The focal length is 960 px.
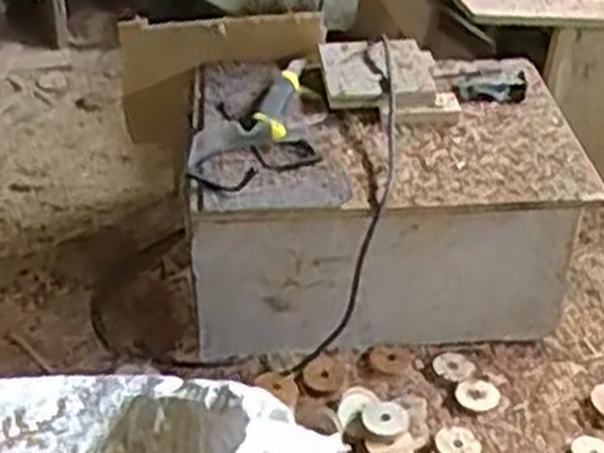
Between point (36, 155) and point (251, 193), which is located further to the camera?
point (36, 155)

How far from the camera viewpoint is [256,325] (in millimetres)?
1272

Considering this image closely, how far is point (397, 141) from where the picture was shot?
1160 mm

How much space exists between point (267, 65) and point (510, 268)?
0.442 metres

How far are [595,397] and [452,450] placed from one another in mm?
214

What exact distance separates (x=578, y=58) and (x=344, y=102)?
45.9cm

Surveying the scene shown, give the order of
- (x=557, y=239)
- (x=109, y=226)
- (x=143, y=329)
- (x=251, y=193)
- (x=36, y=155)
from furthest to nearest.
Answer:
(x=36, y=155)
(x=109, y=226)
(x=143, y=329)
(x=557, y=239)
(x=251, y=193)

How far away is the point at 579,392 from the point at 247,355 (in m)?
0.433

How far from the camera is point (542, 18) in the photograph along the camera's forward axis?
4.668ft

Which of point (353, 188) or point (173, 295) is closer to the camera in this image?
point (353, 188)

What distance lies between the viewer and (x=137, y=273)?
142.9 cm

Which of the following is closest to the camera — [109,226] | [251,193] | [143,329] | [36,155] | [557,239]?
[251,193]

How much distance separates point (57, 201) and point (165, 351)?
0.466m

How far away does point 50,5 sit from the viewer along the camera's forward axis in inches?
84.83

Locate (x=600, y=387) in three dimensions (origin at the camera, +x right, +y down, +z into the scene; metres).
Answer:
(0.378, 0.206, 1.207)

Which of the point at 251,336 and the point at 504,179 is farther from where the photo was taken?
the point at 251,336

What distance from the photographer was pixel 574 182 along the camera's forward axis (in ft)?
3.644

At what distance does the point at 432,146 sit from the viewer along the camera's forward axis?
1.169m

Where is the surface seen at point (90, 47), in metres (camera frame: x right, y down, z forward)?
(-0.515, -0.437, 2.388)

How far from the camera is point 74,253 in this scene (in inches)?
58.38

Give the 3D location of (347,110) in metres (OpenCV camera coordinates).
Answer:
(0.058, -0.149, 1.233)

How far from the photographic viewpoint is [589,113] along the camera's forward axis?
1.530 metres

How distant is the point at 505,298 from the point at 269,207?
0.367 metres
